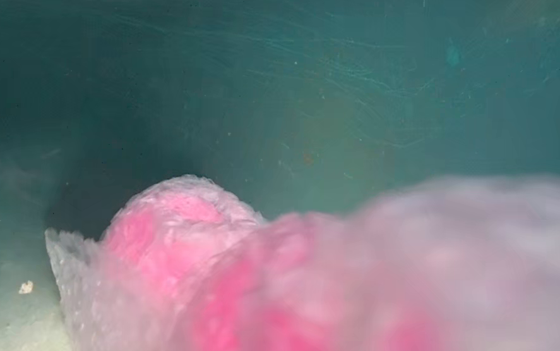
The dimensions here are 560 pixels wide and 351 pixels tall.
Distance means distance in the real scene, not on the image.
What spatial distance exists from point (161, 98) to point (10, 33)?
0.237 feet

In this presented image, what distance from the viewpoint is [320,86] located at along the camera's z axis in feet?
0.841

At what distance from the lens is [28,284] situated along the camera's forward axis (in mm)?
176

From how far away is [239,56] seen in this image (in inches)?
8.79

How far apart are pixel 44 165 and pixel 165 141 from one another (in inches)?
2.28

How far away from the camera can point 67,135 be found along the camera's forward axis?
17.8cm

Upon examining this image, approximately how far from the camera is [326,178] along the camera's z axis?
26.7cm

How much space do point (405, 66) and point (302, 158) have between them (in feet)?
0.313

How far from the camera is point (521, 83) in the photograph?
0.365 metres

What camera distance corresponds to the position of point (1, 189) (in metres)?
0.165

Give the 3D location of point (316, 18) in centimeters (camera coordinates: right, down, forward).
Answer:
(1.8, -8.4, 24.8)

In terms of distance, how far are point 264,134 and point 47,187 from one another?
0.382ft

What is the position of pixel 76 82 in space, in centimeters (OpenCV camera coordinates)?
(-9.3, -3.9, 17.7)

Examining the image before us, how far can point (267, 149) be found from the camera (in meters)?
0.240

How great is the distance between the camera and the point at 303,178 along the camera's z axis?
257 millimetres

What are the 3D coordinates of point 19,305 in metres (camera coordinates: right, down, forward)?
(-0.118, 0.056, 0.175)
